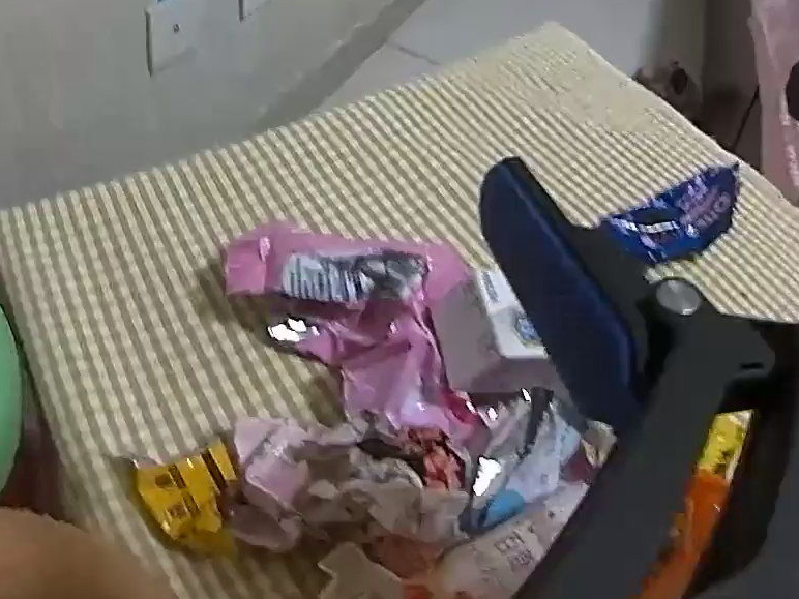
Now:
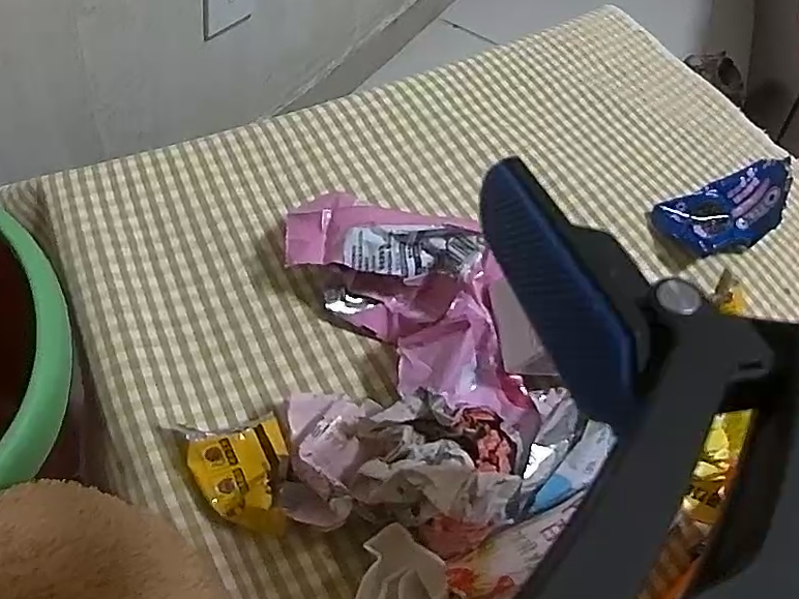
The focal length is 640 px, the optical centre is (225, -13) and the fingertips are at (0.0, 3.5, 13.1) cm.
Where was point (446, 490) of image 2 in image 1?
[391, 508]
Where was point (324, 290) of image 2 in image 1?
[268, 317]
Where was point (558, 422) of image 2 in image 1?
[507, 437]
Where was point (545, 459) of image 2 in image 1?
[496, 475]
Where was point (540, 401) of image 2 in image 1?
[489, 418]
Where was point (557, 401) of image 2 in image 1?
[506, 417]
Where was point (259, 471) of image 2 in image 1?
[208, 495]
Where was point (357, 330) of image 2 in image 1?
[302, 355]
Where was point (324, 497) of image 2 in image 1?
[275, 518]
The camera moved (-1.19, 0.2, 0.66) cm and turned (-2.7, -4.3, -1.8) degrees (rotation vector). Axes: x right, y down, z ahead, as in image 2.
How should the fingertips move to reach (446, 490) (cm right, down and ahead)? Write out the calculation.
Match in image 1: (391, 508)
Lens distortion: too large to triangulate
Depth ≈ 17.1 cm
Right of the camera ≈ 8.2 cm
Down from the camera ≈ 18.6 cm
Offset = (right, down, depth) − fingertips = (8.2, 18.6, 17.1) − (0.0, 3.5, 13.1) = (8.2, 15.1, 4.0) cm
Between the fingers? no
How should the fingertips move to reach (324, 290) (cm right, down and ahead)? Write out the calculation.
Match in image 1: (268, 317)
Lens distortion: too large to triangulate
Depth ≈ 32.5 cm
Right of the camera ≈ 5.5 cm
Down from the camera ≈ 16.9 cm
Offset = (right, down, depth) − fingertips = (5.5, 16.9, 32.5) − (0.0, 3.5, 13.1) = (5.5, 13.4, 19.4) cm
Between the fingers? no
